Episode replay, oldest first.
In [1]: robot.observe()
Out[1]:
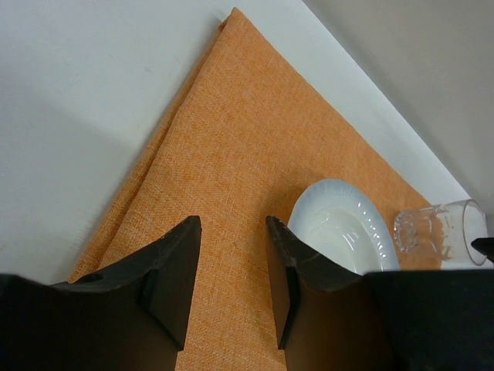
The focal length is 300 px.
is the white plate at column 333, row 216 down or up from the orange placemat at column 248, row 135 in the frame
Down
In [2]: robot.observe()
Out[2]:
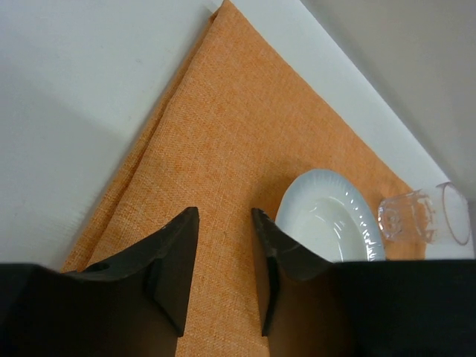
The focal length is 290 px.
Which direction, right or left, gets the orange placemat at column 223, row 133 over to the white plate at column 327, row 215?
Right
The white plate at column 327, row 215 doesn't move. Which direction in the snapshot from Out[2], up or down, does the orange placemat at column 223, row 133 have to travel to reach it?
Down
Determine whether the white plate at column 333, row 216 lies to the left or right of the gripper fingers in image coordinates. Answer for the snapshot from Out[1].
Right
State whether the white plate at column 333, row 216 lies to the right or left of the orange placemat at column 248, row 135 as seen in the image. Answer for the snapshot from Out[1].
Right
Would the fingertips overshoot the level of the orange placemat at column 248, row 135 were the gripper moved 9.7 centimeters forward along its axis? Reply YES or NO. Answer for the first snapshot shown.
NO
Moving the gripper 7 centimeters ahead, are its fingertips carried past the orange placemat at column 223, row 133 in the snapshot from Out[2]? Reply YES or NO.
NO
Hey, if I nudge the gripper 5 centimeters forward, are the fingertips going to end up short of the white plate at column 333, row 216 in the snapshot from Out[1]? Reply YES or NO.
YES
